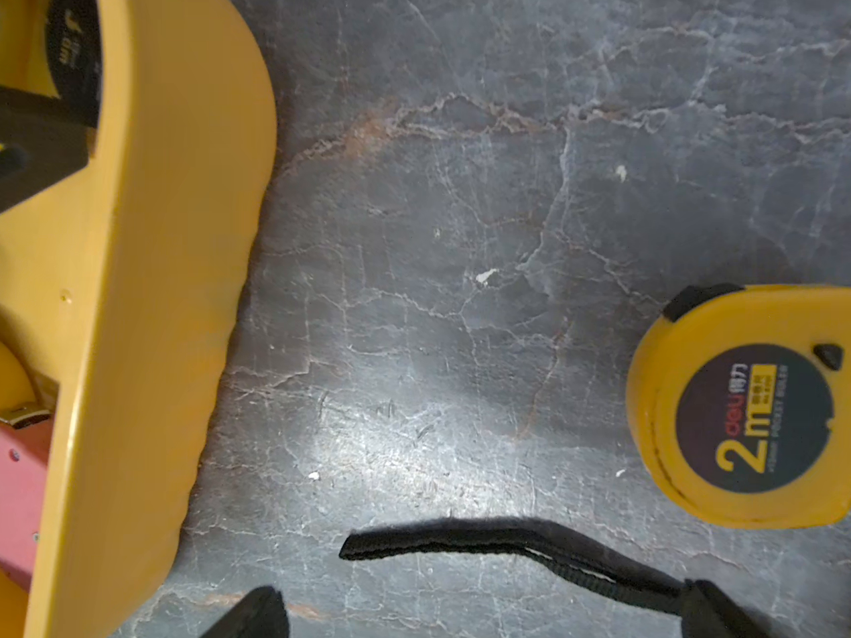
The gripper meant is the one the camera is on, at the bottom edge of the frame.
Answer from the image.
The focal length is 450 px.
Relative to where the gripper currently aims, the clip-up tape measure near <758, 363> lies 6.6 centimetres right and 4.1 centimetres up.
